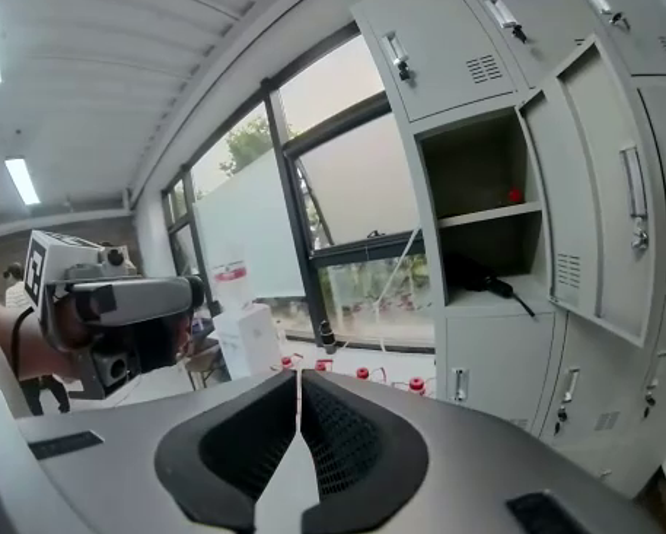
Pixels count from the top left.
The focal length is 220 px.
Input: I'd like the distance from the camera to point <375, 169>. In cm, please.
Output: The estimated depth of point <375, 169> from the camera is 135.8cm.
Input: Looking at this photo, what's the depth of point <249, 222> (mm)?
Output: Point <249, 222> has a depth from the camera of 1964mm.
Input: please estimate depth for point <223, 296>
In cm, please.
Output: The z-distance from the camera to point <223, 296> is 132.7cm.
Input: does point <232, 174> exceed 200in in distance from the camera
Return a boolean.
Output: false
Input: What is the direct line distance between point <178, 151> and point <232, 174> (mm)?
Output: As the crow flies, point <178, 151> to point <232, 174> is 929mm.
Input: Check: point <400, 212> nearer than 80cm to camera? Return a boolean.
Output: false
